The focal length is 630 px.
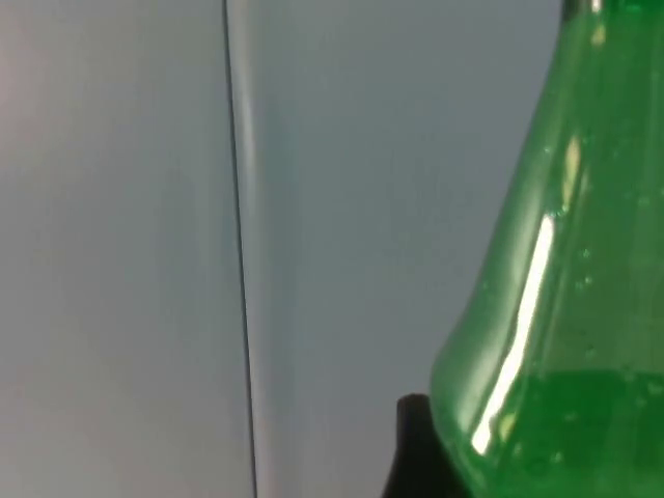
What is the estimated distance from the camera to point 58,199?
445 millimetres

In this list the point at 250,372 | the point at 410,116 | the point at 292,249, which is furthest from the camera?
the point at 250,372

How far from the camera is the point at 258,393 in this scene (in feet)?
1.295

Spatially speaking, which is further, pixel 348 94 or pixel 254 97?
pixel 254 97

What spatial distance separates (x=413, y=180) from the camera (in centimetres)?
33.4

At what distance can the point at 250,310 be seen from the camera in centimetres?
38.7

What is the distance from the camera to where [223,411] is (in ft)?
1.344

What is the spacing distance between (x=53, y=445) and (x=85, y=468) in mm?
33

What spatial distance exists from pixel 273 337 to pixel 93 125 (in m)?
0.188

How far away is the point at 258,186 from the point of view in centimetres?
37.4

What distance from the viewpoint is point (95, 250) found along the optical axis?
1.432ft

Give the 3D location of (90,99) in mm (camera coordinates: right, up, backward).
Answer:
(-158, 111, -421)

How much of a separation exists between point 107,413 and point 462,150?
0.310 metres

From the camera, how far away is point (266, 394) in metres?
0.392

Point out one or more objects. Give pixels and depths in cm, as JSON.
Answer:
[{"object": "grey partition wall", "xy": [125, 209], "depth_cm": 42.1}]

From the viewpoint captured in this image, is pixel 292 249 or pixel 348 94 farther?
pixel 292 249

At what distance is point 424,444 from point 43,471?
0.487m

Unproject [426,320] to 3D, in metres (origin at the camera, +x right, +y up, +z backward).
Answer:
(0.051, -0.028, -0.338)
